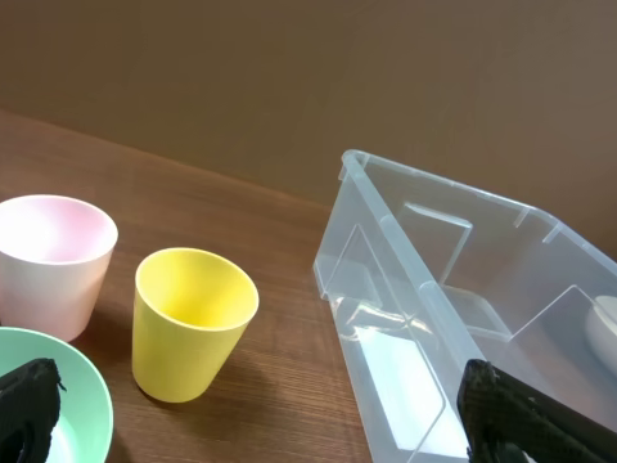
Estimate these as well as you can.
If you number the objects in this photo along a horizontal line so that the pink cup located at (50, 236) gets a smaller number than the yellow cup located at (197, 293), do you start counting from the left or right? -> left
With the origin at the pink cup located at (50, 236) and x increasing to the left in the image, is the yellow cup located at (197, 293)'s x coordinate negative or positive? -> negative
